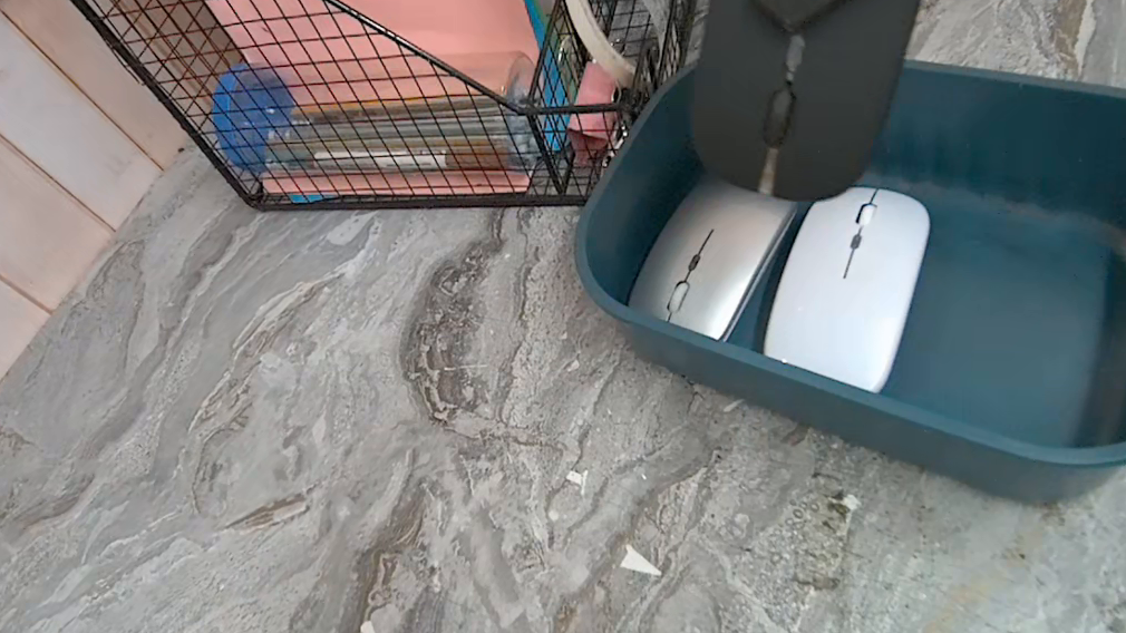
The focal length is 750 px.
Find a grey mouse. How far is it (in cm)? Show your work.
Position in the image: (724, 232)
Opposite edges: (662, 229), (759, 278)
Size in the image = √((759 - 662)² + (278 - 229)²) = 109 px
Physical size ≈ 5.5 cm
Distance = focal length × physical size / size in the image = 750 × 5.5 / 109 = 37.8 cm
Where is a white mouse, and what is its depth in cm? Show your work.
Position in the image: (842, 301)
Opposite edges: (787, 262), (911, 299)
Size in the image = √((911 - 787)² + (299 - 262)²) = 129 px
Physical size ≈ 5.5 cm
Distance = focal length × physical size / size in the image = 750 × 5.5 / 129 = 32.0 cm
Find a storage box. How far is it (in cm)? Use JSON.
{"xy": [1087, 194], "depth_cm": 33.8}
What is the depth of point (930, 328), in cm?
34.2
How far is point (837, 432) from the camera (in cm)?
31.9
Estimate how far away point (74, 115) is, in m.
0.567
